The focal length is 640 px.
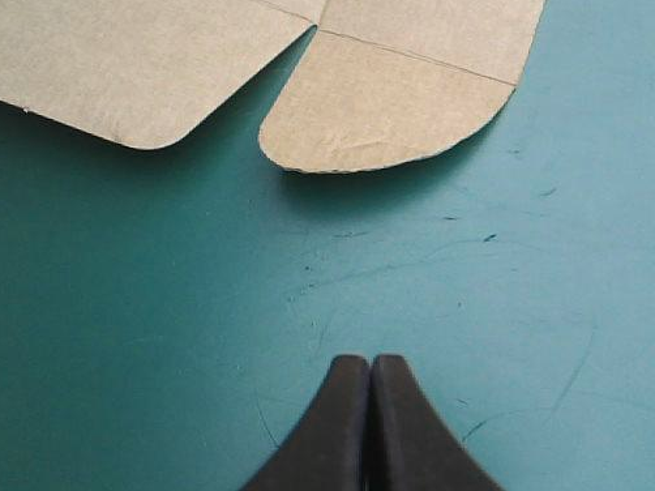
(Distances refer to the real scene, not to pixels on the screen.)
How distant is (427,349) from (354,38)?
0.147 m

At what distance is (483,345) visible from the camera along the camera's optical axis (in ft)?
0.863

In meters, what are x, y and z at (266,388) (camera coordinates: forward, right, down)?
(0.268, -0.025, 0.059)

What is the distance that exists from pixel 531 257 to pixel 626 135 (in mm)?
71

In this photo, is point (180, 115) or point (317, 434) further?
point (180, 115)

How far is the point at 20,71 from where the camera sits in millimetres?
289

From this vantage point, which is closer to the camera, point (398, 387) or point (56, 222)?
point (398, 387)

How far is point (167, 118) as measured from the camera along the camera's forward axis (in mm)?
277

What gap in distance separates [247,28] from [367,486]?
246 mm

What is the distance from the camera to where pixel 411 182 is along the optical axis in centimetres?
28.4

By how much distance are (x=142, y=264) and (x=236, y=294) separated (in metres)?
0.044

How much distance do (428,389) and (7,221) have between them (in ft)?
0.658

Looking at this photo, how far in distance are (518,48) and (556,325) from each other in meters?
0.127

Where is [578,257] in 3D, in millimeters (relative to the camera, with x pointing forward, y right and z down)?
(268, 106, 5)

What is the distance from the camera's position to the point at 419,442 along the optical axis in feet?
0.287

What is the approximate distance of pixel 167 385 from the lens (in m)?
0.273

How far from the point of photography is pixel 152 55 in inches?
11.50

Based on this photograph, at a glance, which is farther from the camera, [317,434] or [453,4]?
[453,4]

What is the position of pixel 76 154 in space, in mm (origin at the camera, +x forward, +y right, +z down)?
(305, -115, -42)

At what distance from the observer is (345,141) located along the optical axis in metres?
0.267

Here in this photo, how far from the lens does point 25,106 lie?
0.283 metres
